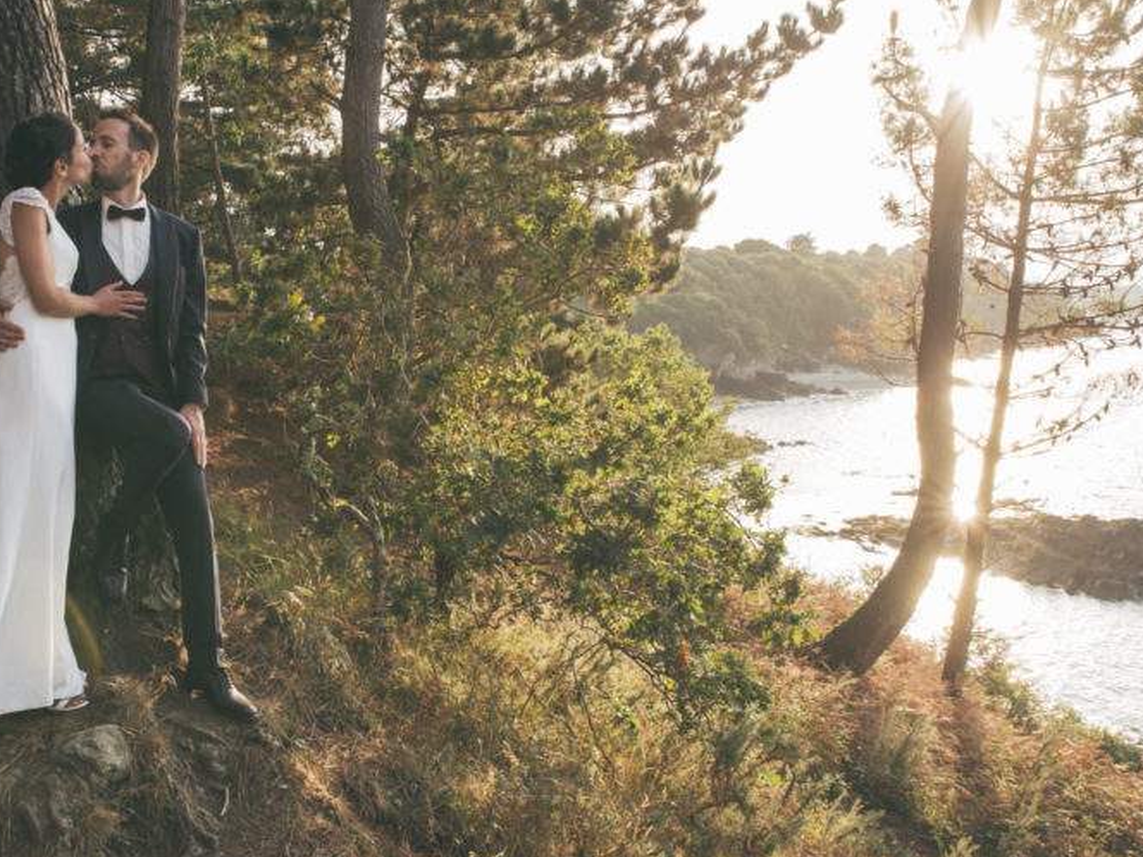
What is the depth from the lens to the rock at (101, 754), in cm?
273.2
